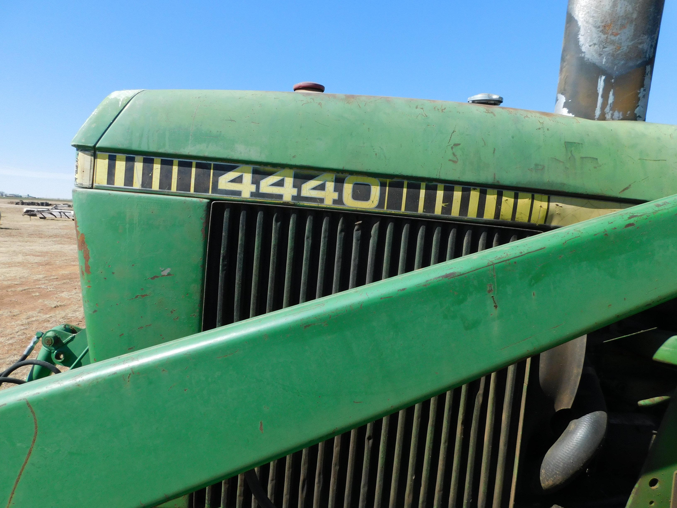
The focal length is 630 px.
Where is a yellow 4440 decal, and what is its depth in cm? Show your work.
Pixel: (325, 189)
Endpoints: (98, 169), (622, 206)
Size in pixels = √((622 - 98)² + (206 - 169)²) = 525 px
True size ≈ 117.1 cm
Distance from the camera = focal length × true size / size in pixels = 630 × 117.1 / 525 = 140.5 cm
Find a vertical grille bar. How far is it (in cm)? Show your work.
Pixel: (223, 267)
Endpoints: (218, 326), (227, 208)
Size in pixels = √((227 - 218)² + (326 - 208)²) = 118 px
True size ≈ 26.4 cm
Distance from the camera = focal length × true size / size in pixels = 630 × 26.4 / 118 = 140.9 cm
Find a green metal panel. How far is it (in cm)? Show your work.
Pixel: (139, 267)
Endpoints: (136, 349), (142, 194)
Size in pixels = √((142 - 136)² + (349 - 194)²) = 155 px
True size ≈ 34.2 cm
Distance from the camera = focal length × true size / size in pixels = 630 × 34.2 / 155 = 139.0 cm
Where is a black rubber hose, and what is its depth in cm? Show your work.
Pixel: (577, 437)
Endpoints: (550, 492), (598, 380)
Size in pixels = √((598 - 550)² + (492 - 380)²) = 122 px
True size ≈ 26.8 cm
Distance from the camera = focal length × true size / size in pixels = 630 × 26.8 / 122 = 138.4 cm
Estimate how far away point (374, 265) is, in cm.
142.1
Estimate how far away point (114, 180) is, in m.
1.397
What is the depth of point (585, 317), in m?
1.110
